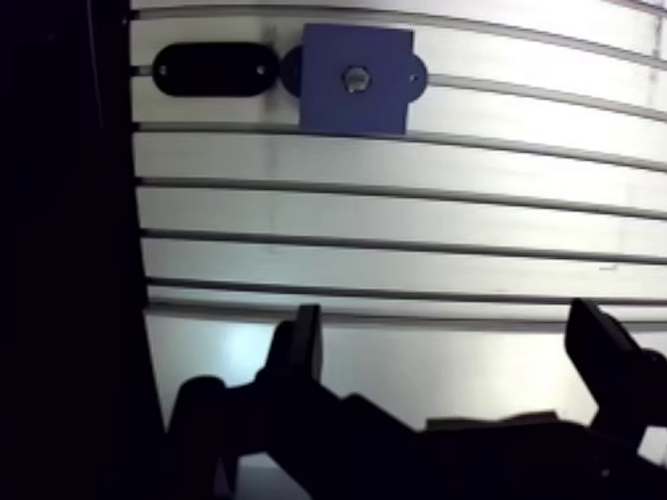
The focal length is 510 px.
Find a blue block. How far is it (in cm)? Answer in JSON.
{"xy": [374, 105], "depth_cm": 34.1}
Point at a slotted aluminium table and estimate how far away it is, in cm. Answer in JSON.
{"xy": [461, 240], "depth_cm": 45.8}
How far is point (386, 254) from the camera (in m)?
0.462
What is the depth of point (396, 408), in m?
0.527
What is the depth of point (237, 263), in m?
0.463
